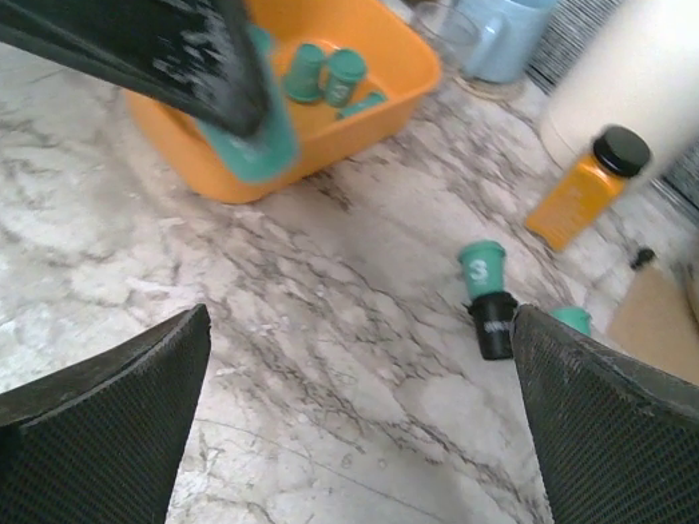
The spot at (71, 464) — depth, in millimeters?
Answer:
about 80mm
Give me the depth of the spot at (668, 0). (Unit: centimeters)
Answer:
about 39.1cm
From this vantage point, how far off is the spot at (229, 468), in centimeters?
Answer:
about 29.2cm
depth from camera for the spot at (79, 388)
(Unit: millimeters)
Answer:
about 89mm
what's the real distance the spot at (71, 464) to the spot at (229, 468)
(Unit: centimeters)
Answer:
about 22.9cm
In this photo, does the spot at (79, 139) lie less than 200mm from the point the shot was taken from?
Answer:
no
